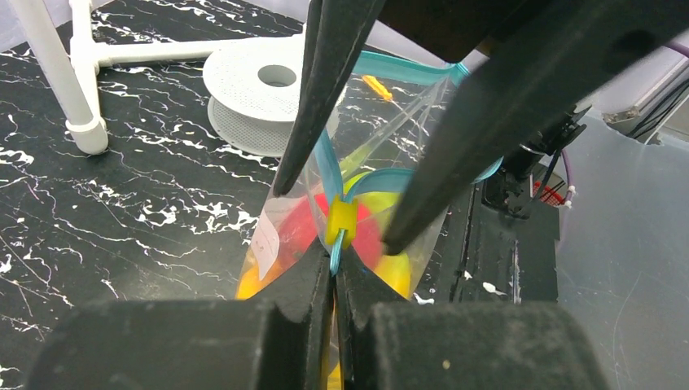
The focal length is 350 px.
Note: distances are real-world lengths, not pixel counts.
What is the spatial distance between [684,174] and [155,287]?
0.883 metres

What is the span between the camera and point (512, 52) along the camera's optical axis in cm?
9.4

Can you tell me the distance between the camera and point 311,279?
0.091m

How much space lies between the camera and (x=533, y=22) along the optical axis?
0.298ft

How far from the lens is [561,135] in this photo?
46.0 centimetres

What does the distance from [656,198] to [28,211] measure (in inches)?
35.33

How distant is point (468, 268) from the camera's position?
43.9cm

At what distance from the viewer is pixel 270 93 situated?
0.468 meters

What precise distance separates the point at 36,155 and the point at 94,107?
0.087 metres

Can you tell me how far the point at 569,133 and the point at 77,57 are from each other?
69.2 cm

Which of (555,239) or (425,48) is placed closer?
(425,48)

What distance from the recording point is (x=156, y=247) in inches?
14.71

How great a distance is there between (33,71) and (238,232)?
414 mm

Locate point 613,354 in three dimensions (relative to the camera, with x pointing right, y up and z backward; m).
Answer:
(0.306, -0.182, -0.399)

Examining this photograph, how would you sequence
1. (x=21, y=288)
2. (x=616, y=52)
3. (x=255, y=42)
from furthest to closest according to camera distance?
(x=255, y=42), (x=21, y=288), (x=616, y=52)

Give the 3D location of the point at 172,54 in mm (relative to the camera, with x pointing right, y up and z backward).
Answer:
(-278, 227, -560)

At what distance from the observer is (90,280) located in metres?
0.339

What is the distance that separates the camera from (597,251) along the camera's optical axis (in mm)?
494

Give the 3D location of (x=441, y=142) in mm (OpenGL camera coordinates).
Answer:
(30, 16, -110)

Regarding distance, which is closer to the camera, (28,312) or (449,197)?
(449,197)

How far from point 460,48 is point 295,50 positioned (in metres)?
0.464

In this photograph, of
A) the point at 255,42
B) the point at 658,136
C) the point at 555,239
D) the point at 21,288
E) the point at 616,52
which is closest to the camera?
the point at 616,52
